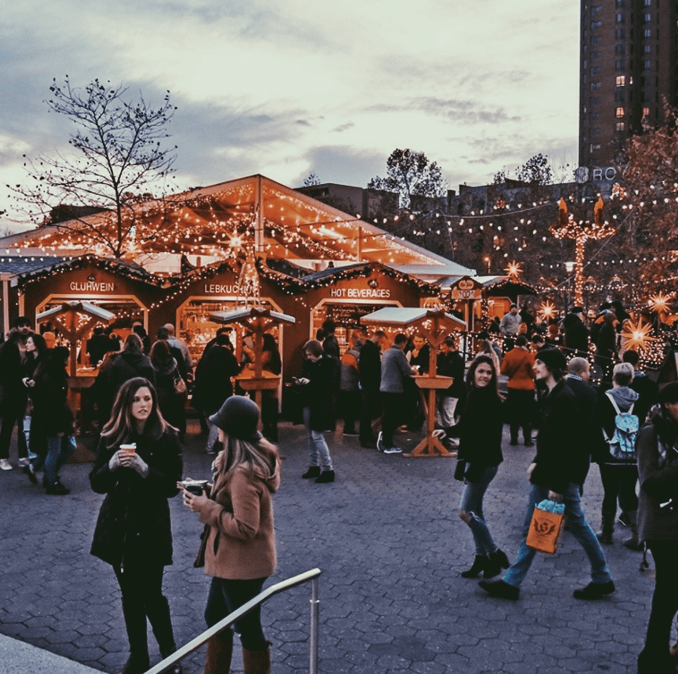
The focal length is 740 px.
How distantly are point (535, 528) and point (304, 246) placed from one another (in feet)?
45.0

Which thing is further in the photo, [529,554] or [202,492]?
[529,554]

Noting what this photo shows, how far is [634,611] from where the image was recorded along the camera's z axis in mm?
5215

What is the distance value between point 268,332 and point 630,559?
8.51m

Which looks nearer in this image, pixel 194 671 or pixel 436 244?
pixel 194 671

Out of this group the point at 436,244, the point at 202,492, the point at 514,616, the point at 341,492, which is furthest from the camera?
the point at 436,244

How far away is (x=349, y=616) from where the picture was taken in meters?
5.12

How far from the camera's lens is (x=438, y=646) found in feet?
15.3

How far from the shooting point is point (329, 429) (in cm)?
895

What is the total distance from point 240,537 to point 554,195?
44980 mm

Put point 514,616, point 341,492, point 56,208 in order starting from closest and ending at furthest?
point 514,616 < point 341,492 < point 56,208

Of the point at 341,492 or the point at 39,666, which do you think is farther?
the point at 341,492

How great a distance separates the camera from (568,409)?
17.1ft

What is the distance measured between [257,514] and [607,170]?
2264 inches

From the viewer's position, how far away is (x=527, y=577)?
19.3 feet

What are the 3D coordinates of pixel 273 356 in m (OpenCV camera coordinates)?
(-1.06, 0.31, 11.93)

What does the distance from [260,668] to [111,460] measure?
4.35 feet

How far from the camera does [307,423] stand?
30.2 feet

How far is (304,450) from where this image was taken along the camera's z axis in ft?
36.7

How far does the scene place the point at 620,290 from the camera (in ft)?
99.9

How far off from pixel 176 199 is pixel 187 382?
20.0 ft

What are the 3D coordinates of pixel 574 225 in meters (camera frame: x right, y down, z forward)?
(6.59, -3.13, 20.77)

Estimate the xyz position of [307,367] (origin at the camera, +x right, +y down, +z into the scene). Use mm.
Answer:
(-390, 383, 9281)
